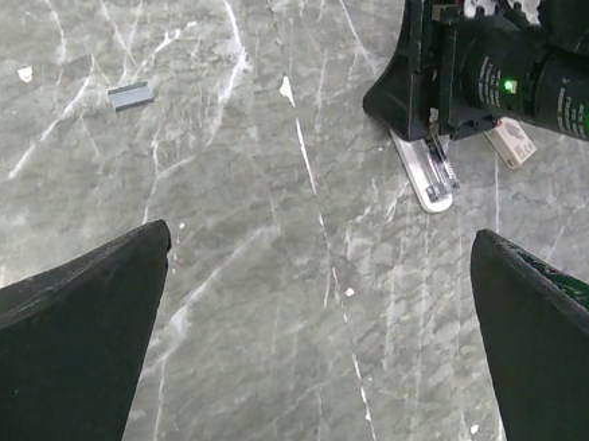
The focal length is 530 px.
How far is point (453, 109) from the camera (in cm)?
35.5
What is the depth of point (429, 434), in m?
0.38
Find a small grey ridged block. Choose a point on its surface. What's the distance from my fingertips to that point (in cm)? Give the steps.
Where the fingertips would meet: at (318, 238), depth ≈ 14.9 cm
Small grey ridged block: at (136, 94), depth ≈ 35.4 cm
Ahead = object depth - fingertip depth = 35.4 - 14.9 = 20.5 cm
Right of the fingertips ≈ -13.1 cm
Down from the fingertips ≈ -7.2 cm
Straight-line distance = sqrt(ahead^2 + right^2 + down^2) = sqrt(20.5^2 + (-13.1)^2 + (-7.2)^2) = 25.4 cm
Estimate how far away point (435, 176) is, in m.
0.45
